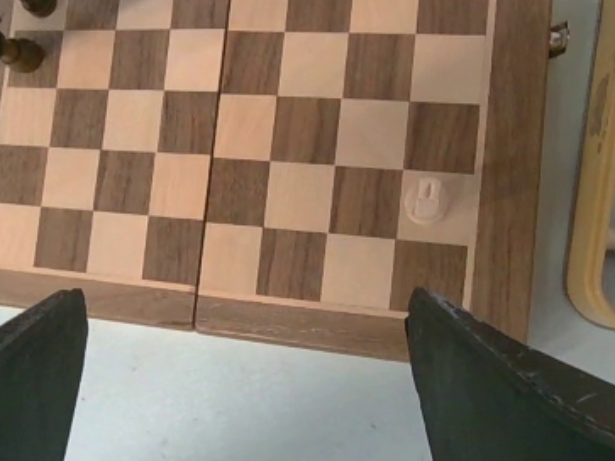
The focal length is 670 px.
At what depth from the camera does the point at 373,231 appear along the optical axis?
0.29 metres

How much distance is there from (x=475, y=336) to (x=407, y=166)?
7.29 inches

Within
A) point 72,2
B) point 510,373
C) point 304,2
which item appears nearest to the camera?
point 510,373

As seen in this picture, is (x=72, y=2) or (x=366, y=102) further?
(x=72, y=2)

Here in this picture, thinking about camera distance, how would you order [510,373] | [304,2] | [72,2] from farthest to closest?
[72,2], [304,2], [510,373]

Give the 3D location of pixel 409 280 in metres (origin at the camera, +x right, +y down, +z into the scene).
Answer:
(0.043, 0.021, 0.287)

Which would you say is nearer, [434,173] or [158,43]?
[434,173]

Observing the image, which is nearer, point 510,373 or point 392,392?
point 510,373

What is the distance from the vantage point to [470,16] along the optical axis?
0.29m

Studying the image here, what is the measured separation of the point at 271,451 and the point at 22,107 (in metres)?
0.21

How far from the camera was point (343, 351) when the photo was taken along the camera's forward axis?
0.29 metres

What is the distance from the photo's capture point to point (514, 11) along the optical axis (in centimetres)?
29.0

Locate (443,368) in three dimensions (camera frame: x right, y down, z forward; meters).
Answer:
(0.025, 0.026, 0.125)

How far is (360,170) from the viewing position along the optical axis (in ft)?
0.97

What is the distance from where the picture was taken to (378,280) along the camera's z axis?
290mm

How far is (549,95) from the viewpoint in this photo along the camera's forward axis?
0.31 meters

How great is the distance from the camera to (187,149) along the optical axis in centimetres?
31.0

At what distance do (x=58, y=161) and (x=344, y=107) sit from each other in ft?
0.47

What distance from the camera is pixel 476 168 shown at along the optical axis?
0.941ft

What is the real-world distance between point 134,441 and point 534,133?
23.8 cm

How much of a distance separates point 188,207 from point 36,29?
0.420 ft

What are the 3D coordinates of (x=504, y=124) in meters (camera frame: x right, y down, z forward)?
(0.082, -0.045, 0.287)
